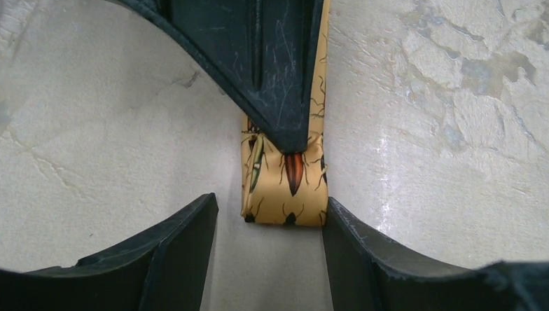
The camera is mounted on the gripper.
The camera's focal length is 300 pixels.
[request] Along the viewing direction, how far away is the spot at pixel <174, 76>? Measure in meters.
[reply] It's about 0.173 meters away.
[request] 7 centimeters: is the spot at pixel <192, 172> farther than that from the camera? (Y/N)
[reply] Y
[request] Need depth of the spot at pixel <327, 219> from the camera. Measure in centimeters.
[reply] 13.2 centimeters, roughly.
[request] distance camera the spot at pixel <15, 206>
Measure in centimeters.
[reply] 15.3 centimeters or so.
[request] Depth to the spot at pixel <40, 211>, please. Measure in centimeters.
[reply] Depth: 15.3 centimeters.
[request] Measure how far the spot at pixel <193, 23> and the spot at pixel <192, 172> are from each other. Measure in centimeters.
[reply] Estimated: 7.6 centimeters.
